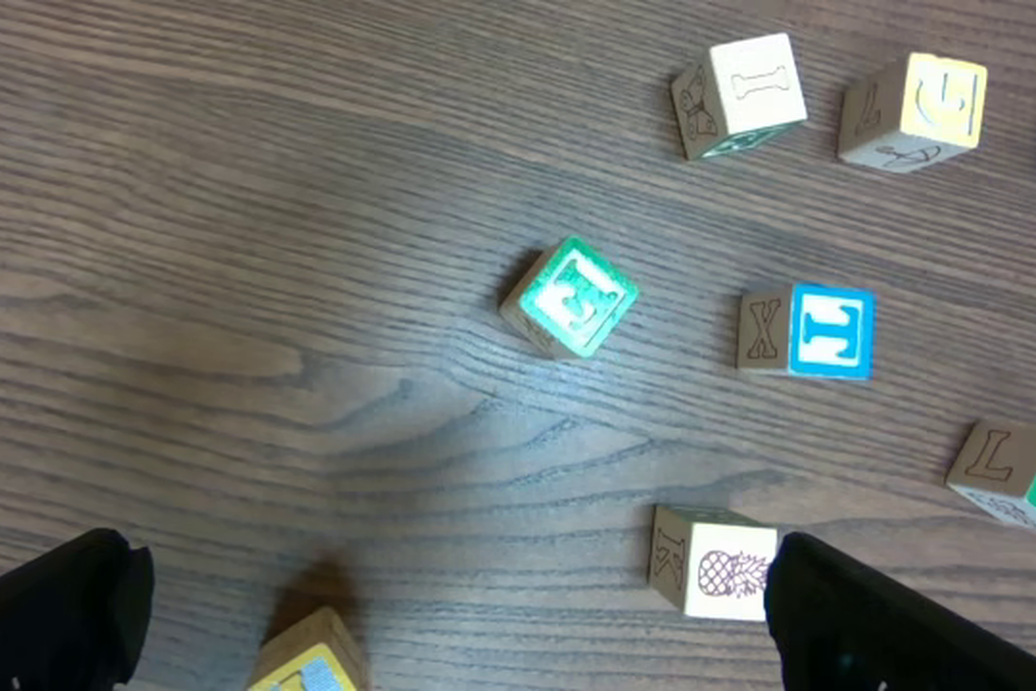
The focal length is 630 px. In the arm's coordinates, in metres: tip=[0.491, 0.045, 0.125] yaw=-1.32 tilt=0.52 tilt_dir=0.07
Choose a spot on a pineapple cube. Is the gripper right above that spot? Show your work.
Pineapple cube: at (714, 548)
Where the gripper would land: (395, 463)
Gap right in the picture ≈ 0.103 m
Gap up in the picture ≈ -0.024 m
Picture right, in the arm's axes = (cos(yaw), sin(yaw)) = (cos(-1.32), sin(-1.32)) = (0.248, -0.969)
Picture up, in the arm's axes = (-sin(yaw), cos(yaw)) = (0.969, 0.248)
Move = gap right · picture right + gap up · picture up = 0.103 · (0.248, -0.969) + (-0.024) · (0.969, 0.248) = (0.002, -0.106) m
New position = tip + move = (0.491, 0.045) + (0.002, -0.106) = (0.493, -0.061) m
Length of the move = √(0.002² + (-0.106)²) = 0.106 m
Lined up (within 0.02 m)? 0.106 ≥ 0.02, so no
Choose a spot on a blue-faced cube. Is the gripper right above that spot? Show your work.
Blue-faced cube: at (804, 323)
Where the gripper would land: (395, 463)
Gap right in the picture ≈ 0.136 m
Gap up in the picture ≈ 0.050 m
Picture right, in the arm's axes = (cos(yaw), sin(yaw)) = (cos(-1.32), sin(-1.32)) = (0.248, -0.969)
Picture up, in the arm's axes = (-sin(yaw), cos(yaw)) = (0.969, 0.248)
Move = gap right · picture right + gap up · picture up = 0.136 · (0.248, -0.969) + 0.050 · (0.969, 0.248) = (0.082, -0.119) m
New position = tip + move = (0.491, 0.045) + (0.082, -0.119) = (0.573, -0.074) m
Length of the move = √(0.082² + (-0.119)²) = 0.145 m
Lined up (within 0.02 m)? 0.145 ≥ 0.02, so no
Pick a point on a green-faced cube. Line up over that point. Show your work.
Green-faced cube: at (570, 300)
Where the gripper would land: (395, 463)
Gap right in the picture ≈ 0.053 m
Gap up in the picture ≈ 0.055 m
Picture right, in the arm's axes = (cos(yaw), sin(yaw)) = (cos(-1.32), sin(-1.32)) = (0.248, -0.969)
Picture up, in the arm's axes = (-sin(yaw), cos(yaw)) = (0.969, 0.248)
Move = gap right · picture right + gap up · picture up = 0.053 · (0.248, -0.969) + 0.055 · (0.969, 0.248) = (0.066, -0.038) m
New position = tip + move = (0.491, 0.045) + (0.066, -0.038) = (0.557, 0.007) m
Length of the move = √(0.066² + (-0.038)²) = 0.076 m
Lined up already (within 0.02 m)? 0.076 ≥ 0.02, so no
